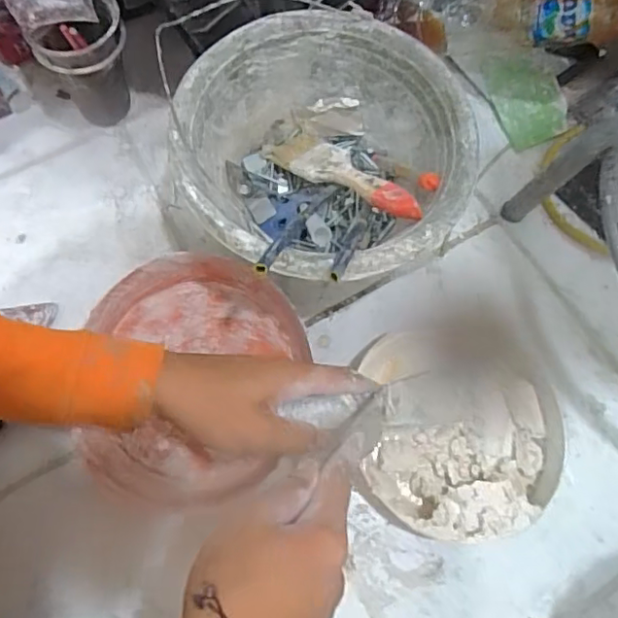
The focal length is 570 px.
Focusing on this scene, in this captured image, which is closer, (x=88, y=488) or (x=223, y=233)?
(x=223, y=233)

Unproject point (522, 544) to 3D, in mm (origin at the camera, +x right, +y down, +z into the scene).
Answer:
(173, 186, 526)

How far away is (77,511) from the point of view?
0.514 meters

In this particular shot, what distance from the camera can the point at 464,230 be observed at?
0.599 m

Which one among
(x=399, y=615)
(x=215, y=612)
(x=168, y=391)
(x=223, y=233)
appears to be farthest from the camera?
(x=399, y=615)

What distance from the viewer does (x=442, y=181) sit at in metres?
0.464

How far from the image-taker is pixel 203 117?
46.7cm

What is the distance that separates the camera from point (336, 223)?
22.06 inches

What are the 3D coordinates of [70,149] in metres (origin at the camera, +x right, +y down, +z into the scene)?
(-0.269, -0.181, 0.596)

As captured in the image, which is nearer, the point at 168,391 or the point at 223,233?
the point at 168,391

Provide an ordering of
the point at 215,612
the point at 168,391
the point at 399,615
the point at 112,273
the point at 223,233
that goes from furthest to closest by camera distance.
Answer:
the point at 112,273 > the point at 399,615 > the point at 223,233 > the point at 168,391 > the point at 215,612

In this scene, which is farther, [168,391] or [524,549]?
[524,549]

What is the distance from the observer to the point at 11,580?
49.5cm

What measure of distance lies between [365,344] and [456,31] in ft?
1.103

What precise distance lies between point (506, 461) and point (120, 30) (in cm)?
52.2

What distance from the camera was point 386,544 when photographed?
521 millimetres

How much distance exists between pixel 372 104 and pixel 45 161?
1.192ft

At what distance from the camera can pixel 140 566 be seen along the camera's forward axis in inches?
20.00

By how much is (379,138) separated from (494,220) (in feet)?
0.489

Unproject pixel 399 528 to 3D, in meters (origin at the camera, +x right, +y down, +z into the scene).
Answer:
(0.074, 0.177, 0.526)

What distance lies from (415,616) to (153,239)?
0.402 metres

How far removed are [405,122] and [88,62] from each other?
30.8 centimetres

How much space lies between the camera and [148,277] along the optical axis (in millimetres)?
534
